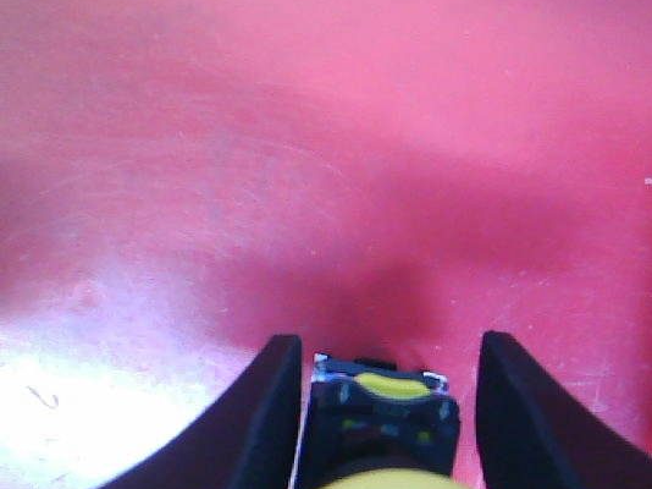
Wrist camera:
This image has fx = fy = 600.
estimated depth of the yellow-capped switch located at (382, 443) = 0.105 m
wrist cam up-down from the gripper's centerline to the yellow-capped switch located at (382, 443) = down by 0.001 m
